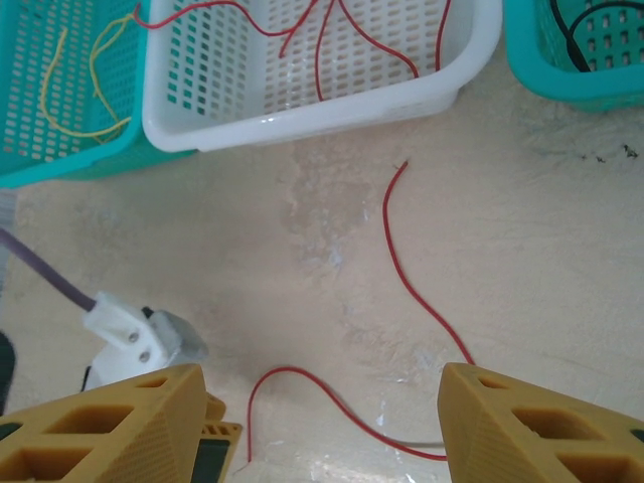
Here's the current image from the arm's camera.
fingertip-to-teal basket at (609, 37) displacement = 19.4 cm to the right, then 7.4 cm up, then 23.6 cm forward
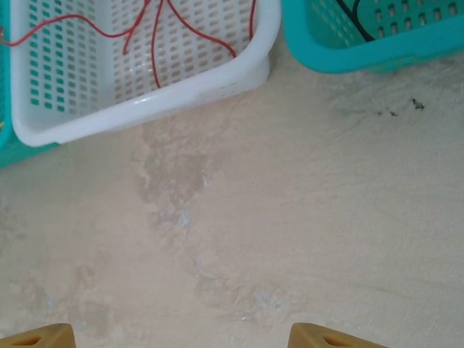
fingertip-to-white basket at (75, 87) displacement = 11.9 cm to the left, then 1.4 cm up, then 34.8 cm forward
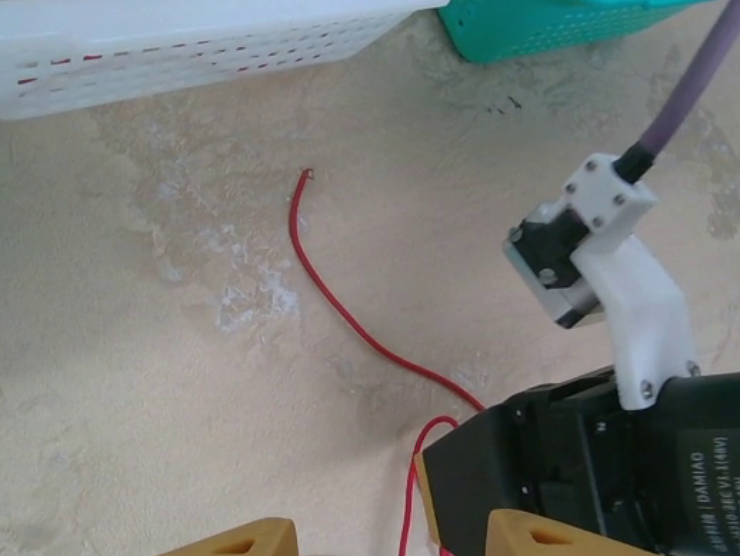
fingertip-to-teal basket at (492, 26) displacement = 6.0 cm to the right, then 9.1 cm up, then 29.4 cm forward
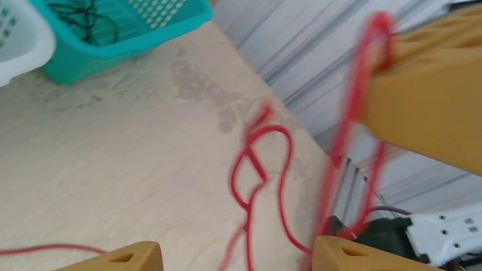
fingertip-to-white basket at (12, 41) displacement = 19.8 cm to the left, then 2.0 cm up, then 22.2 cm forward
